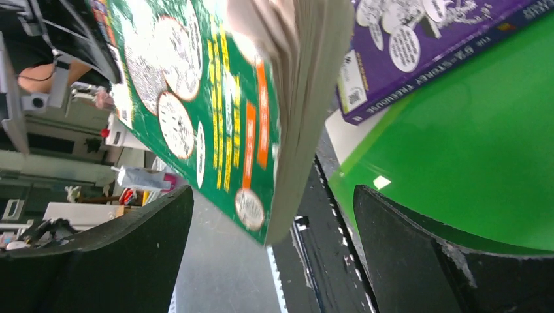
Q1. How far must the fingertips go to be at the purple book? A rough figure will do.
A1. 191 millimeters

